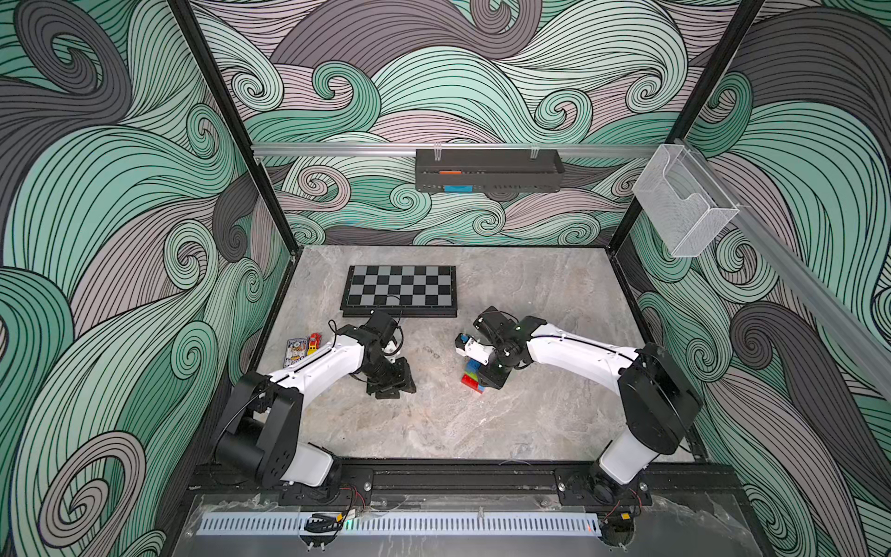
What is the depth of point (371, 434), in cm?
82.4
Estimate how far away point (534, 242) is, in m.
1.264
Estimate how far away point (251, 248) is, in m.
1.013
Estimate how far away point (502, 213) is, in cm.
118.2
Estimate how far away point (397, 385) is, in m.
0.763
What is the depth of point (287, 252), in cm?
124.9
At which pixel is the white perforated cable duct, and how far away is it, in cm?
(352, 522), 71.0 cm
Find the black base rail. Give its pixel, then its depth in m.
(693, 478), 0.777 m
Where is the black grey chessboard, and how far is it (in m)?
(419, 291), 1.057 m
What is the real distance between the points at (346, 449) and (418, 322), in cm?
38.5
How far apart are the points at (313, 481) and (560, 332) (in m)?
0.516
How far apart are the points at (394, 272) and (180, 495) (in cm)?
74.5
